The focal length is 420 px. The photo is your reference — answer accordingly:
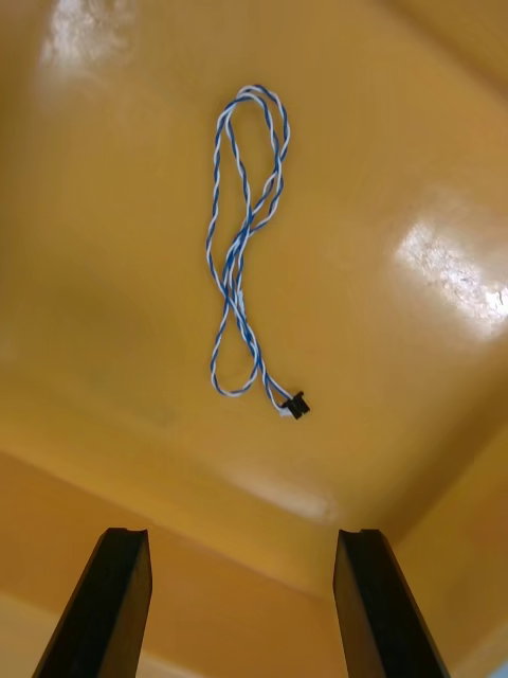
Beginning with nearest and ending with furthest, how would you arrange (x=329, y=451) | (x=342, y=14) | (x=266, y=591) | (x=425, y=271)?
(x=342, y=14) → (x=425, y=271) → (x=329, y=451) → (x=266, y=591)

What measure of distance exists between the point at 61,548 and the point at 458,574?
0.635ft

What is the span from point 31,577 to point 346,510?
16.2 centimetres

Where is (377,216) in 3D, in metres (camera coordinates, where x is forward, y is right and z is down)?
(0.186, 0.059, -0.054)

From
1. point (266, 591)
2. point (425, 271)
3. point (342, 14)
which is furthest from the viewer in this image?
point (266, 591)

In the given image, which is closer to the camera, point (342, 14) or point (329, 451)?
point (342, 14)

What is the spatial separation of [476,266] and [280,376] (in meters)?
0.105

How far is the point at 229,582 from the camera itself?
0.237 meters

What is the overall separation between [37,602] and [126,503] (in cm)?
6.6

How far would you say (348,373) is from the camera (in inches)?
8.26

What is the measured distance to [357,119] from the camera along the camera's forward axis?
173mm

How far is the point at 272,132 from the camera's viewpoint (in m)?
0.174

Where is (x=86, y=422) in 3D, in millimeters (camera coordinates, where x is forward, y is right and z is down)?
(219, -84, 44)

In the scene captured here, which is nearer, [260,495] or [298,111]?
[298,111]

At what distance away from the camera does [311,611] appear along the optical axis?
0.251 m

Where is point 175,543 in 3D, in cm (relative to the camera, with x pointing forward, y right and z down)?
(23.9, -4.0, 11.8)

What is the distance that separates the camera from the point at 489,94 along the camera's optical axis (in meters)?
0.170

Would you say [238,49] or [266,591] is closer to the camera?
[238,49]

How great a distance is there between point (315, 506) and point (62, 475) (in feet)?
0.468

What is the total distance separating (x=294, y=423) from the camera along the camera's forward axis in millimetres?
219

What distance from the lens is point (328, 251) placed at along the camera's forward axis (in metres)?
0.191

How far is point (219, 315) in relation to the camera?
0.657 ft

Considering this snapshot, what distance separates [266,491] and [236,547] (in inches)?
1.72
